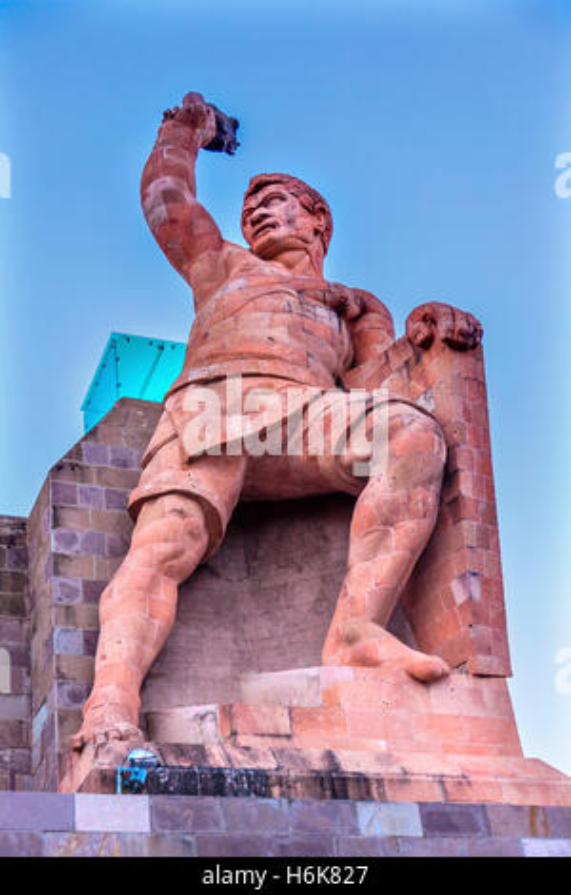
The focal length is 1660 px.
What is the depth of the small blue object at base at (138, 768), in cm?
852.3
